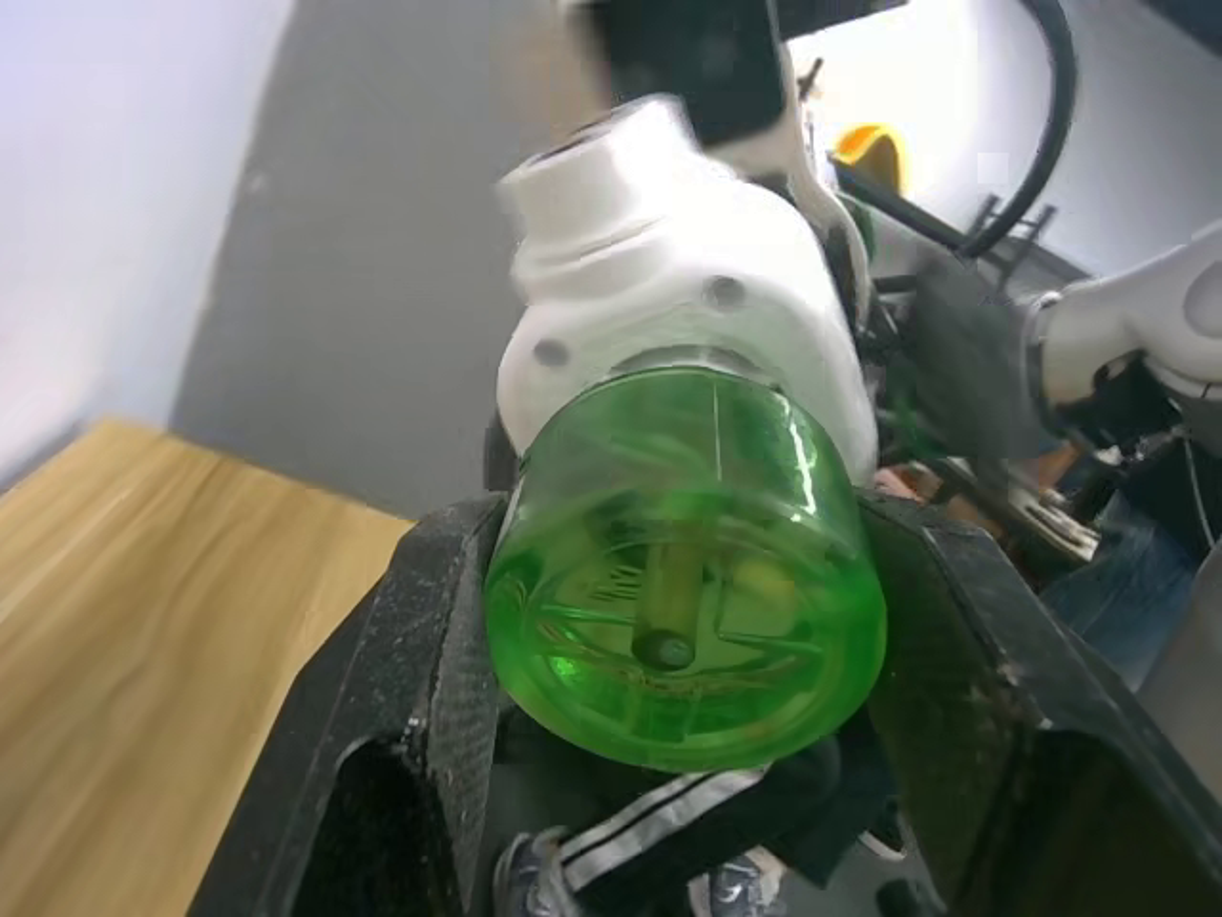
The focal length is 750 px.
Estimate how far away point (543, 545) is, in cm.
7.8
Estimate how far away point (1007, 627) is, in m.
0.06
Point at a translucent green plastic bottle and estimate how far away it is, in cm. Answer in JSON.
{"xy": [684, 597], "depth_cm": 8.1}
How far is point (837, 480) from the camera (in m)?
0.09
